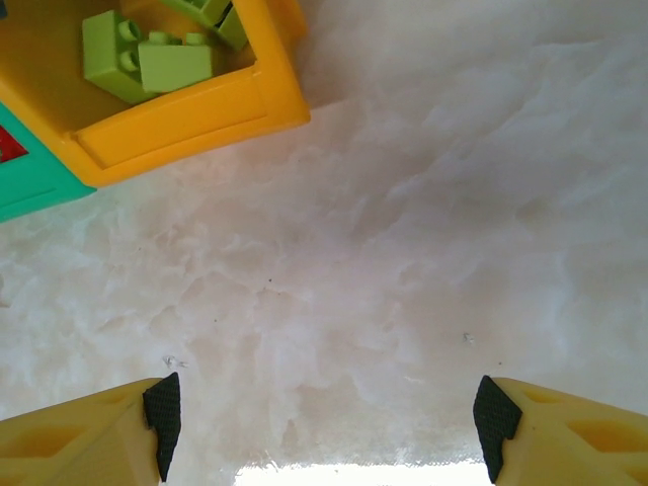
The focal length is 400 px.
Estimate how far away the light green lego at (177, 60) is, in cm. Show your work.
True size ≈ 3.3 cm
Edge pixels: (139, 64), (211, 57)
Size in pixels = √((211 − 139)² + (64 − 57)²) = 72 px
Distance from the camera = focal length × true size / size in pixels = 400 × 3.3 / 72 = 18.3 cm
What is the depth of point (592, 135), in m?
0.155
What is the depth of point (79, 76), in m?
0.189
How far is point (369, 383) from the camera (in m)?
0.181
